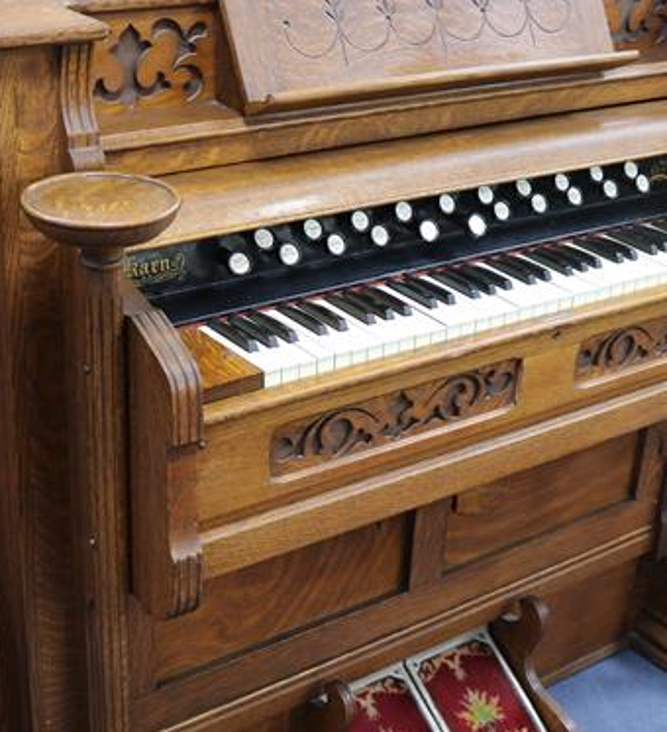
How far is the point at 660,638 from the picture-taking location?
282 cm

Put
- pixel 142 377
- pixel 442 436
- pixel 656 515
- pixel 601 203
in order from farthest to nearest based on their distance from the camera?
pixel 656 515
pixel 601 203
pixel 442 436
pixel 142 377

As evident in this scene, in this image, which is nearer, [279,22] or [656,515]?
[279,22]

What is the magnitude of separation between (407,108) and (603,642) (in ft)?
4.29

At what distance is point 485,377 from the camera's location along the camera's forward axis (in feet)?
6.41

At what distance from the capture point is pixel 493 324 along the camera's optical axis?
195cm

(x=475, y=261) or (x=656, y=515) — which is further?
(x=656, y=515)

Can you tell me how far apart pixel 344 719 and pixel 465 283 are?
2.41ft

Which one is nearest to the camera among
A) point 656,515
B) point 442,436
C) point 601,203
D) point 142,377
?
point 142,377

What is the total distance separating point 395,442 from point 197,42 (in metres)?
0.59

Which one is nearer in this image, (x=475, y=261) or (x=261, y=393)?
(x=261, y=393)

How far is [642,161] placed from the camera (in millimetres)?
2365

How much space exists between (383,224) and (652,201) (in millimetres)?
588

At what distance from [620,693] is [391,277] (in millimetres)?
1155

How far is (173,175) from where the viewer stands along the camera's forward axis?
1824 millimetres

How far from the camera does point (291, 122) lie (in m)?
1.91

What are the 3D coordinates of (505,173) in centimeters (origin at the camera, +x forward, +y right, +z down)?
(208, 25, -28)

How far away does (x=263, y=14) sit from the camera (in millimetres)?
1869

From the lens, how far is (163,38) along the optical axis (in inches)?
73.1

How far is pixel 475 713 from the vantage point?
245cm

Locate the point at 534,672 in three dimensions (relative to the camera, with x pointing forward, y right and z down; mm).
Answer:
(2563, 372, 565)

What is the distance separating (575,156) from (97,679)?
106 centimetres

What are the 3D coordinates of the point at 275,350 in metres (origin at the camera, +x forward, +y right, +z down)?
(1.78, -0.07, -0.02)
